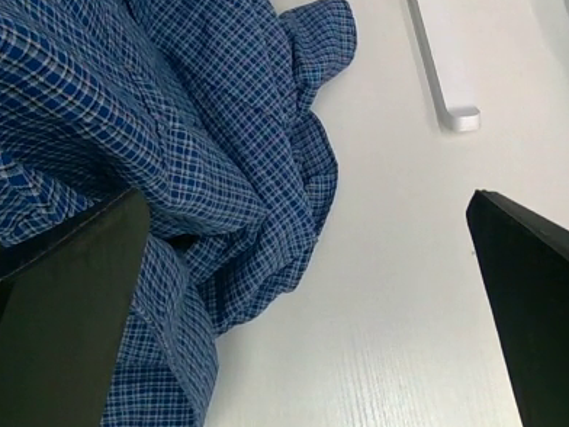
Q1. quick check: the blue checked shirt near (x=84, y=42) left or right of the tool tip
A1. Left

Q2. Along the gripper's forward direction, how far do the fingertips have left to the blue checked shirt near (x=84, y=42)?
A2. 9.0cm

